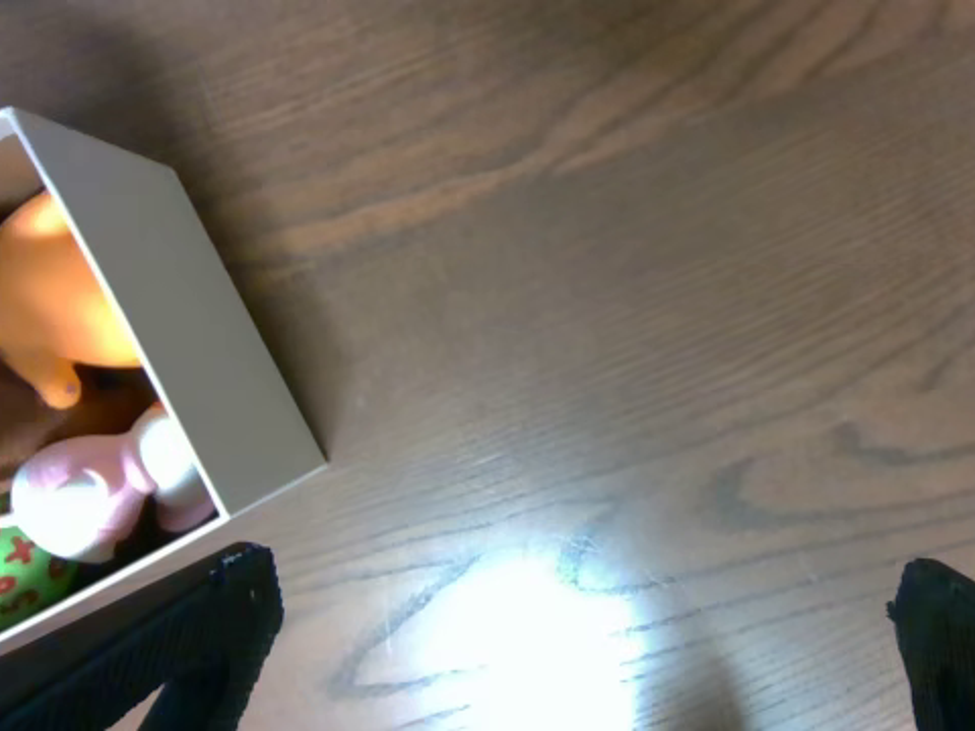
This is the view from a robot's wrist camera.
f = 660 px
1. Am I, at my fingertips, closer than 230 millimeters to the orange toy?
nope
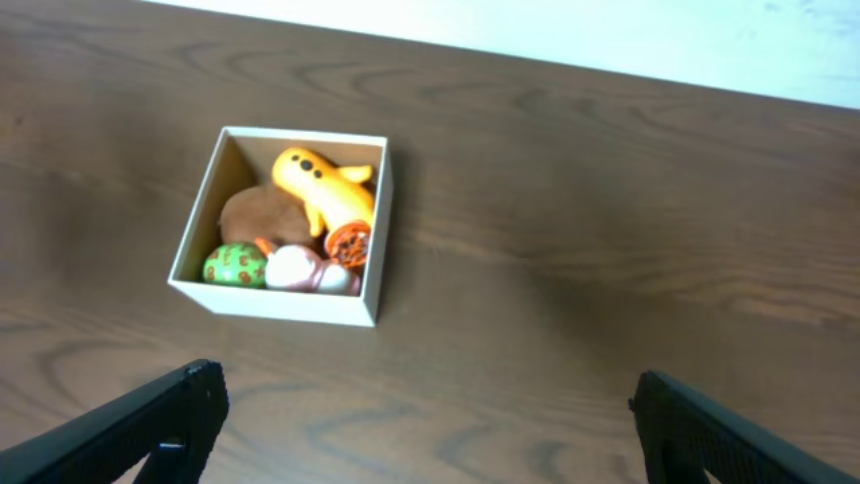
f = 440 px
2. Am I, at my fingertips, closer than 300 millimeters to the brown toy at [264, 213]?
nope
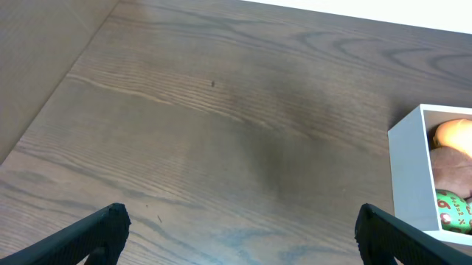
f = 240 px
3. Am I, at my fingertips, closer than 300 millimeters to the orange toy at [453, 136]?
nope
